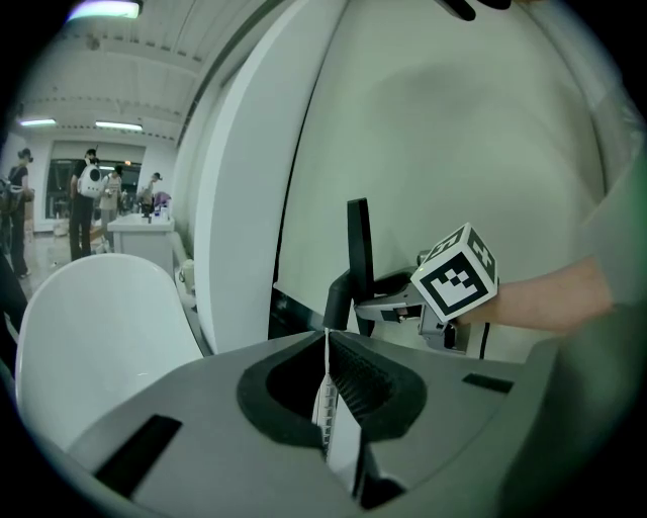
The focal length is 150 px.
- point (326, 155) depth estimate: 351 mm
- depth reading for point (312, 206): 380 mm
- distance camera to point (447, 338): 156 mm
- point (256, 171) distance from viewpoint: 339 mm
